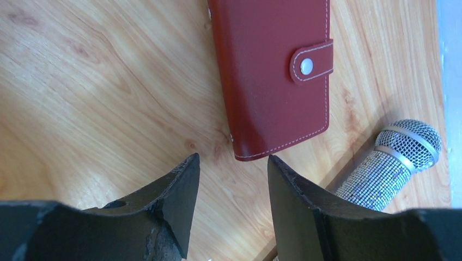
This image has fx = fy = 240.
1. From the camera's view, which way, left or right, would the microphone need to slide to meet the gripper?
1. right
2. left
2
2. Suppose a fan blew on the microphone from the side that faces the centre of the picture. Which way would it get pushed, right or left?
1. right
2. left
1
